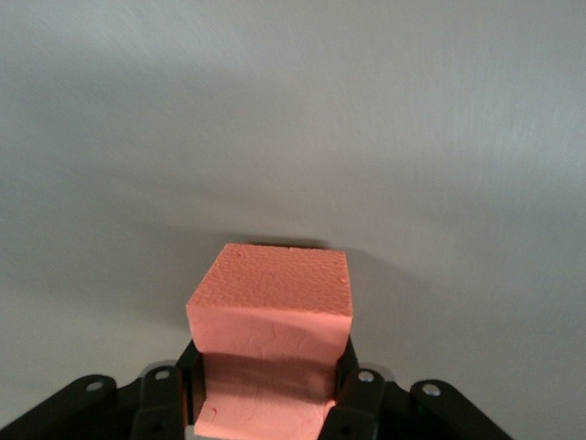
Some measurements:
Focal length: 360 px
Give a pixel on the orange block, and its distance along the optical axis in centimetres. -> column 270, row 289, 13.5 cm
Less than 7.5 cm from the camera: is that where the surface at column 168, row 101 is? (Y/N) -> N
What's the camera depth reading for the surface at column 95, row 348? -> 21.7 cm
